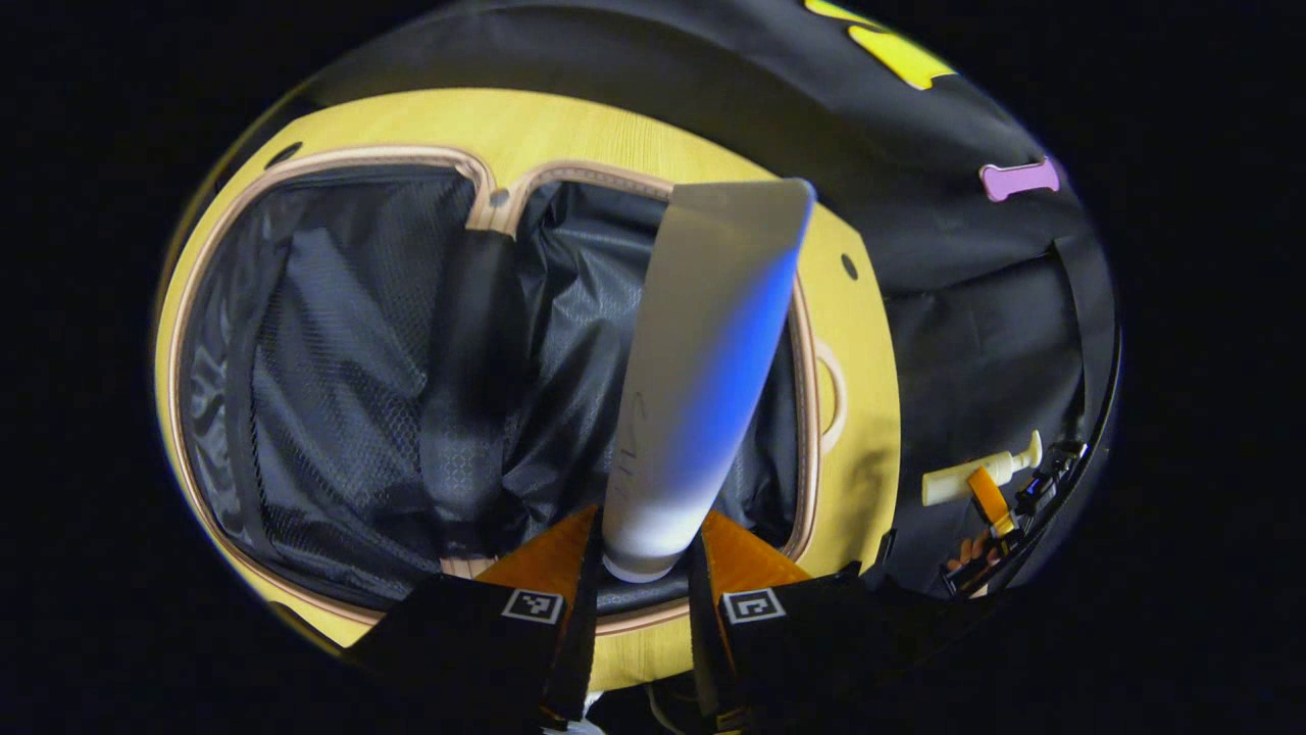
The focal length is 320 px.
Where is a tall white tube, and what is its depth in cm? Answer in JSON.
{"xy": [704, 368], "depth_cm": 6.1}
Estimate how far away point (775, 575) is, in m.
0.074
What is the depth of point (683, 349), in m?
0.063
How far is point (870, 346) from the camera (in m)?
0.448
